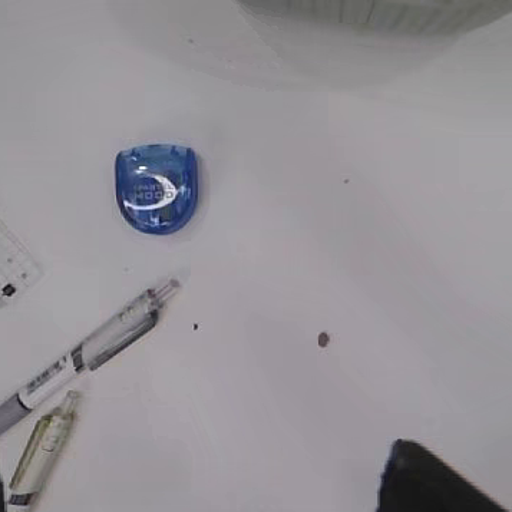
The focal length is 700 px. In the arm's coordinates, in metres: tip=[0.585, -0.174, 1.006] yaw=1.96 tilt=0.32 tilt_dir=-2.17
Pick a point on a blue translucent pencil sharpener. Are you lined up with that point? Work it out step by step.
Blue translucent pencil sharpener: pixel (154, 175)
Spot straight below the gripper: (260, 299)
Gap right in the picture ≈ -0.047 m
Gap up in the picture ≈ 0.057 m
Picture right, in the arm's axes = (cos(yaw), sin(yaw)) = (cos(1.96), sin(1.96)) = (-0.379, 0.925)
Picture up, in the arm's axes = (-sin(yaw), cos(yaw)) = (-0.925, -0.379)
Move = gap right × picture right + gap up × picture up = -0.047 × (-0.379, 0.925) + 0.057 × (-0.925, -0.379) = (-0.035, -0.065) m
Target = tip + move = (0.585, -0.174) + (-0.035, -0.065) = (0.550, -0.239) m
Distance to move = √((-0.035)² + (-0.065)²) = 0.074 m
Lined up (within 0.02 m)? 0.074 ≥ 0.02, so no
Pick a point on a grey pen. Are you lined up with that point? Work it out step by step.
Grey pen: pixel (138, 316)
Spot straight below the gripper: (260, 299)
Gap right in the picture ≈ -0.056 m
Gap up in the picture ≈ -0.008 m
Picture right, in the arm's axes = (cos(yaw), sin(yaw)) = (cos(1.96), sin(1.96)) = (-0.379, 0.925)
Picture up, in the arm's axes = (-sin(yaw), cos(yaw)) = (-0.925, -0.379)
Move = gap right × picture right + gap up × picture up = -0.056 × (-0.379, 0.925) + (-0.008) × (-0.925, -0.379) = (0.029, -0.049) m
Target = tip + move = (0.585, -0.174) + (0.029, -0.049) = (0.614, -0.223) m
Distance to move = √(0.029² + (-0.049)²) = 0.057 m
Lined up (within 0.02 m)? 0.057 ≥ 0.02, so no
